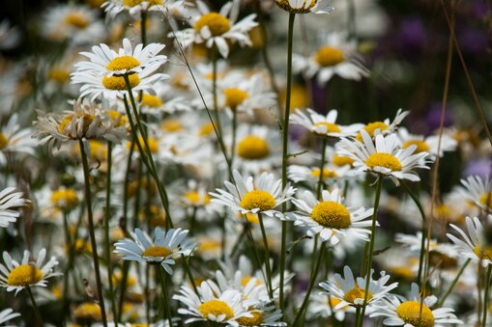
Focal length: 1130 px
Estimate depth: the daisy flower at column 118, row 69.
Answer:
56.8 centimeters
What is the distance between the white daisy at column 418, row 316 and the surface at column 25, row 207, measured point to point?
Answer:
20.8 centimeters
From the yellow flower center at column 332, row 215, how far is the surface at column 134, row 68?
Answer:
12.3 centimeters
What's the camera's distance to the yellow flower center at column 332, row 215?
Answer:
57.0 centimeters
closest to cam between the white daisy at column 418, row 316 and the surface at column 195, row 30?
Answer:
The white daisy at column 418, row 316
